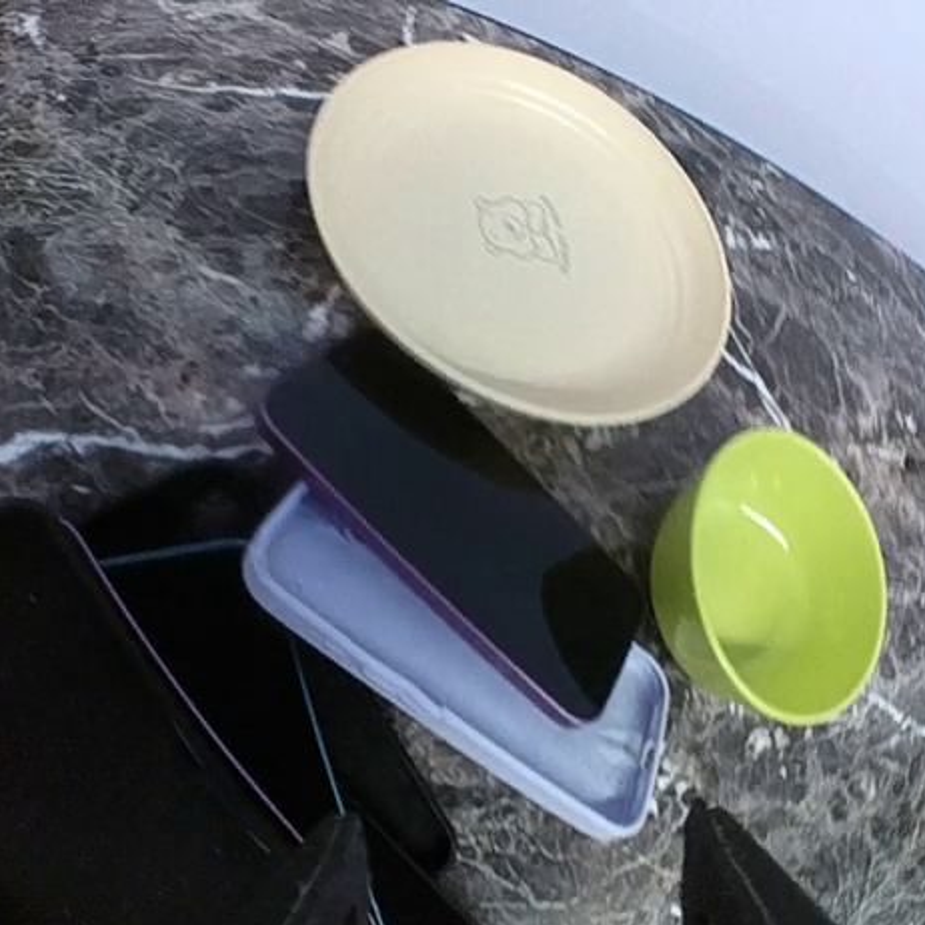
Query: Relative to the cream plate seen at (511, 225), is the lime-green bowl seen at (769, 575) on the left or the right in the image? Return JSON.
Result: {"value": "right"}
Query: hey, in this photo is the black phone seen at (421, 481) on the left or right side of the lime-green bowl seen at (769, 575)? Return JSON.
Result: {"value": "left"}
Query: Robot gripper question: is the case seen at (311, 571) within 20 centimetres of the fingertips in a straight line? Return JSON.
Result: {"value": true}
Query: Would you say the cream plate seen at (511, 225) is closer to the viewer than the case seen at (311, 571), or farther from the viewer? Return JSON.
Result: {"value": "farther"}
Query: Seen from the camera, does the lime-green bowl seen at (769, 575) have to move closer or farther to get over to the case seen at (311, 571)? Return JSON.
Result: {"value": "closer"}
Query: In image coordinates, must the cream plate seen at (511, 225) move up or down to reach the black phone? Return JSON.
Result: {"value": "down"}
